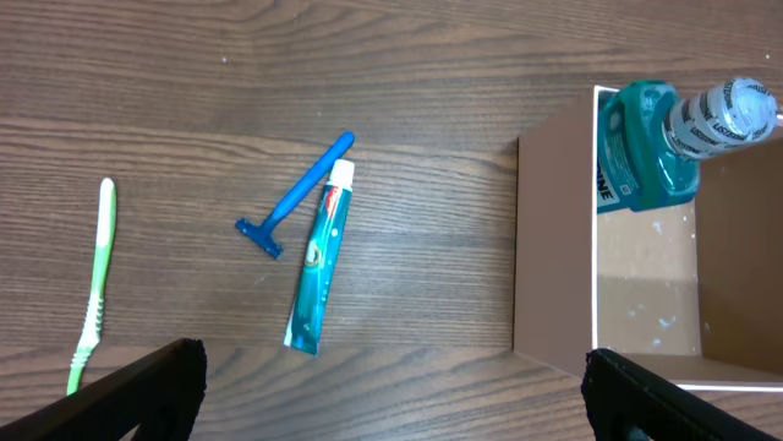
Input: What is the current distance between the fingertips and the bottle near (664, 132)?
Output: ~20.3 cm.
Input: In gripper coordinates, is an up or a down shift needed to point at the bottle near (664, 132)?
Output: Up.
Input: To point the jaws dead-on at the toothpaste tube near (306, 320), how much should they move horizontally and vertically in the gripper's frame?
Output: 6.1 cm to the left and 11.6 cm down.
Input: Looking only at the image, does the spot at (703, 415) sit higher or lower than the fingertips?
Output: Lower.
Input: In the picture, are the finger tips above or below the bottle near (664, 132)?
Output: Below.
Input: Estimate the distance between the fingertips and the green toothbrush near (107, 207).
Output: ~28.2 cm.
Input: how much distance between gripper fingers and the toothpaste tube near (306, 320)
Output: ~20.2 cm.
